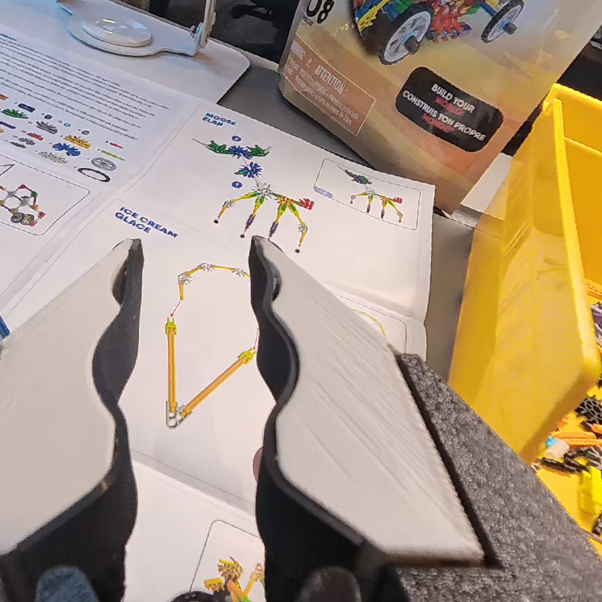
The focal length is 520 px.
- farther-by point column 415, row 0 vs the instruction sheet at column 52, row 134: 2.9 inches
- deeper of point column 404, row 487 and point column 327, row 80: Point column 327, row 80
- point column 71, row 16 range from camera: 17.0 inches
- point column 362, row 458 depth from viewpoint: 3.1 inches
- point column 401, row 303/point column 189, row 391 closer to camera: Point column 189, row 391
